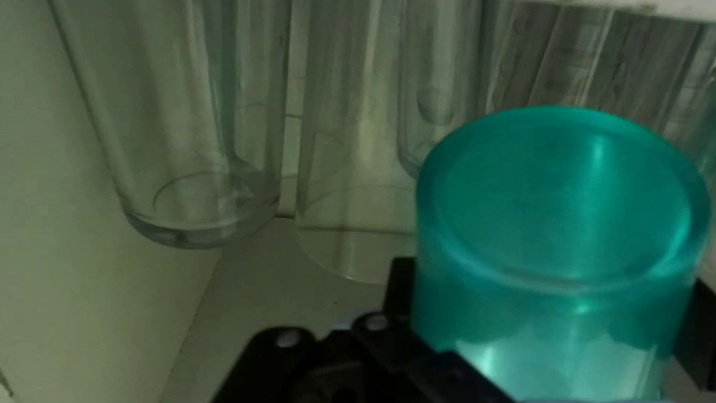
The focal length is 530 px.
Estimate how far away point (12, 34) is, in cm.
16.6
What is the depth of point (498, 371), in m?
0.14
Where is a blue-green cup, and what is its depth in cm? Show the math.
Position in the image: (563, 200)
Edge pixels: (418, 248), (697, 260)
Size in pixels = √((697 - 418)² + (260 - 248)²) = 279 px
Actual size ≈ 6.7 cm
Depth = focal length · actual size / size in pixels = 530 · 6.7 / 279 = 12.7 cm
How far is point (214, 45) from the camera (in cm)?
21.0
